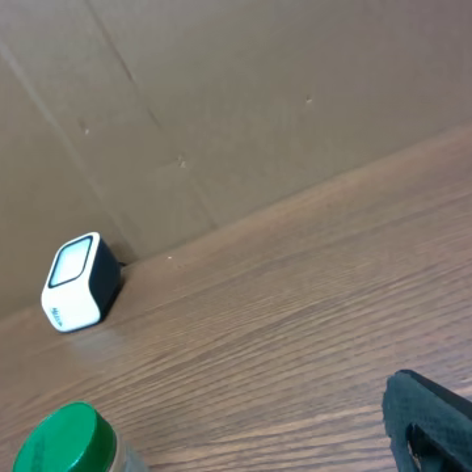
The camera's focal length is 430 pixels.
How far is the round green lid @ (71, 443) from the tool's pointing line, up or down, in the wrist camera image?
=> Down: 163mm
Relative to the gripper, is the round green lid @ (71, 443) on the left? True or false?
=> True
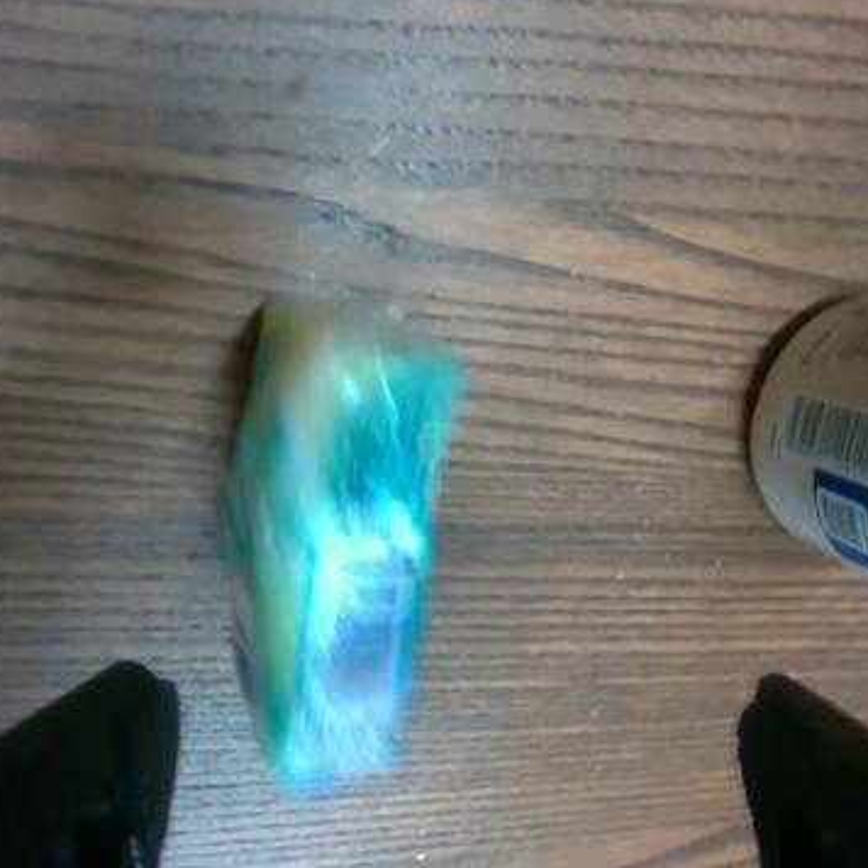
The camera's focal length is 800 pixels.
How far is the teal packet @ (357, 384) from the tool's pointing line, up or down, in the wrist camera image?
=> Up: 24mm
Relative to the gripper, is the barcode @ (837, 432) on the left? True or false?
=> False
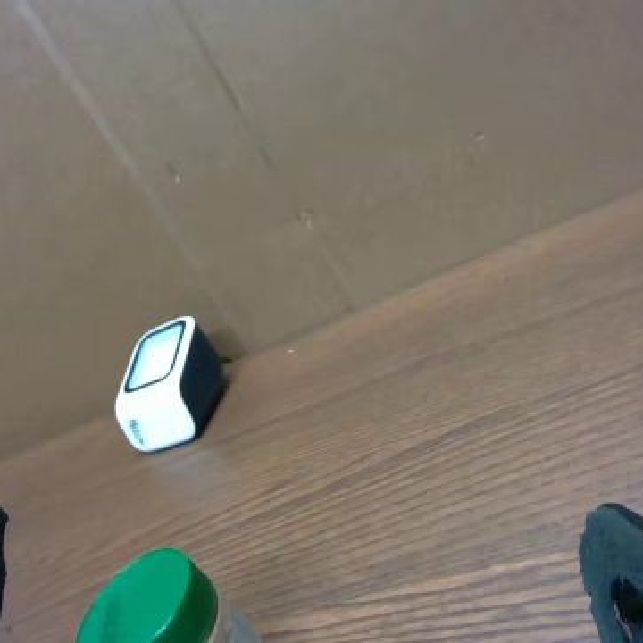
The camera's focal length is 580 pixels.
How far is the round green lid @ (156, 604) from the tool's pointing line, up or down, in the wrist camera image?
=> Down: 163mm
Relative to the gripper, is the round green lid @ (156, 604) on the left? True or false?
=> True
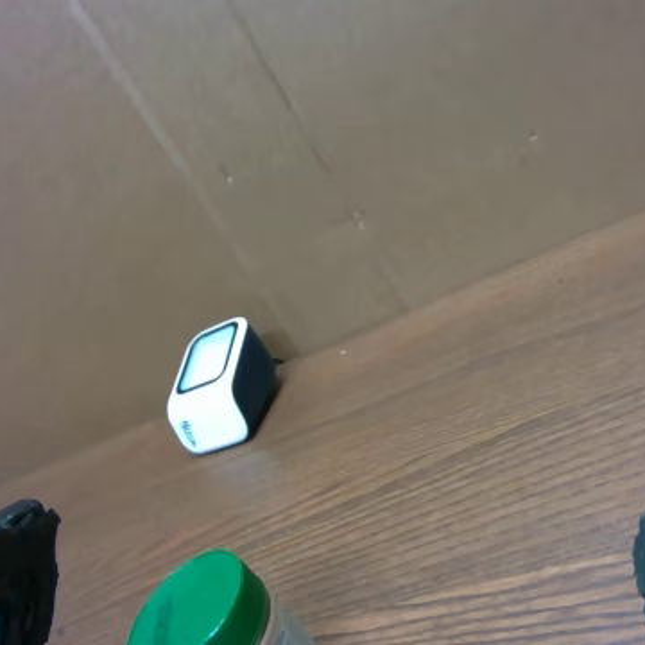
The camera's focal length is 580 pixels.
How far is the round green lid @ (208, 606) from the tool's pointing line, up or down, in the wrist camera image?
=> Down: 163mm
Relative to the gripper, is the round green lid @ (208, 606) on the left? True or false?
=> True
